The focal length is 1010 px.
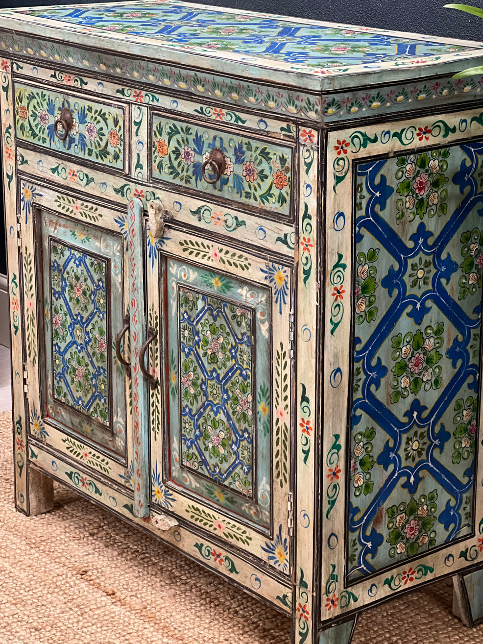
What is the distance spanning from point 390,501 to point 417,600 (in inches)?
17.1

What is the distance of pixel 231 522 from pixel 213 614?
29cm

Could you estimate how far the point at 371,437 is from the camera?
1.78 meters

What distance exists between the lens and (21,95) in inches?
87.1

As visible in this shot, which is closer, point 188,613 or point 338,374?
point 338,374

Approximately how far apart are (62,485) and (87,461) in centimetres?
43

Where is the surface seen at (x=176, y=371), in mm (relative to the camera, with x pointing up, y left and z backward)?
(-96, 127, -1978)

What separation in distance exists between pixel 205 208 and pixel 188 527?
65cm

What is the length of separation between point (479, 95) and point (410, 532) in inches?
31.3

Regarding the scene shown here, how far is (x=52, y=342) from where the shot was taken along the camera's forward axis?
2.31m

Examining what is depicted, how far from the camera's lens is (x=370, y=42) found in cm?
184

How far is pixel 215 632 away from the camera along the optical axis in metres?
2.03

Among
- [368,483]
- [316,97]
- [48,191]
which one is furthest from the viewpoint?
[48,191]

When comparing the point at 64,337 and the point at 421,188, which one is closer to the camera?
the point at 421,188

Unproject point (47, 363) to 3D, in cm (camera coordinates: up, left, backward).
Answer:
(-10, 45, -234)

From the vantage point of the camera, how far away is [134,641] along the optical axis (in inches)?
78.6

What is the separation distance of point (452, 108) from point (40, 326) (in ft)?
3.59

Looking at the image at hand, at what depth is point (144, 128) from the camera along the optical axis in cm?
191

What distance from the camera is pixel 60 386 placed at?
2.32m

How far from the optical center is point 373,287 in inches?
67.1

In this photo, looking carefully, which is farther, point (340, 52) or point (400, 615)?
point (400, 615)

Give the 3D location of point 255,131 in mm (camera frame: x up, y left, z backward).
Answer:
(316, -24, -1673)

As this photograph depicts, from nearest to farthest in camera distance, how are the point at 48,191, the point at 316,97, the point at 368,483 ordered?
the point at 316,97 → the point at 368,483 → the point at 48,191
